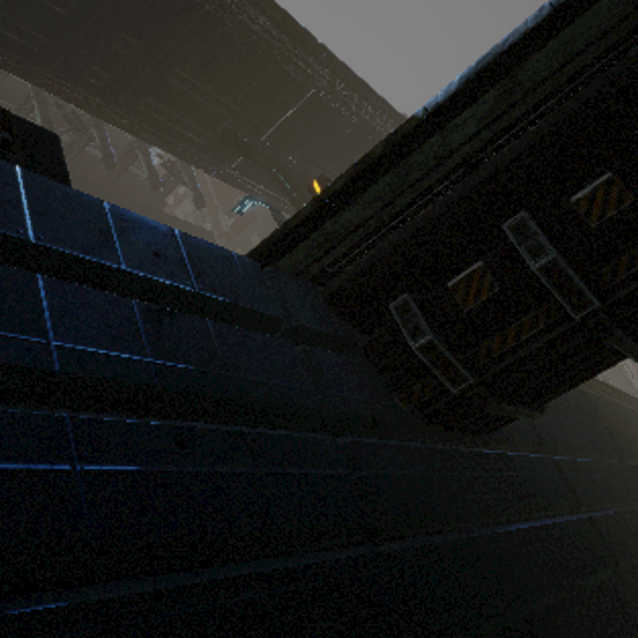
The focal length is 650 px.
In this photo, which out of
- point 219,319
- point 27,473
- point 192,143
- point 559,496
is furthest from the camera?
point 192,143

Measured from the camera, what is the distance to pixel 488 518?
24.1ft

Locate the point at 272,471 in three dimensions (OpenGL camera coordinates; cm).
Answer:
(-34, -103, -457)

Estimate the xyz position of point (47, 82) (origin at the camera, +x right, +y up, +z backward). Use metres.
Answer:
(-7.61, 6.64, -17.12)

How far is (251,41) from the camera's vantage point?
58.1ft

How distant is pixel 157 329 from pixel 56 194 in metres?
1.19

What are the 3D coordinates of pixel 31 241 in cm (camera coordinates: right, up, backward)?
(-181, 49, -390)

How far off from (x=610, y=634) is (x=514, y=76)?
677 cm

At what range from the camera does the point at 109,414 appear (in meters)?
3.74

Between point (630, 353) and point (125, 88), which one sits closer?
point (630, 353)

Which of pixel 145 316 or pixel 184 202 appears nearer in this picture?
pixel 145 316

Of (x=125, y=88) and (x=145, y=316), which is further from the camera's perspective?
(x=125, y=88)

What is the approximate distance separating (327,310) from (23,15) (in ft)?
40.9

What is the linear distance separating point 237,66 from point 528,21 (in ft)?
47.0

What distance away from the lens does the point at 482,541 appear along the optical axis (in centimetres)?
669

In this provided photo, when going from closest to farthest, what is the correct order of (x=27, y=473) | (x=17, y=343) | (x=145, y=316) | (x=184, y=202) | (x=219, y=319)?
(x=27, y=473) → (x=17, y=343) → (x=145, y=316) → (x=219, y=319) → (x=184, y=202)

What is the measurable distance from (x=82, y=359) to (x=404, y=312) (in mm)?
3692

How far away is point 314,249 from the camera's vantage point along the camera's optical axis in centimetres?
707

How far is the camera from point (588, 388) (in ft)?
66.4

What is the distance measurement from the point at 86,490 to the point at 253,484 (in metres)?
1.34

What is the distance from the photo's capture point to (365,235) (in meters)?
7.24

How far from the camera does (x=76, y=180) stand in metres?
24.2

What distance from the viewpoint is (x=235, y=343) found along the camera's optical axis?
5146 millimetres
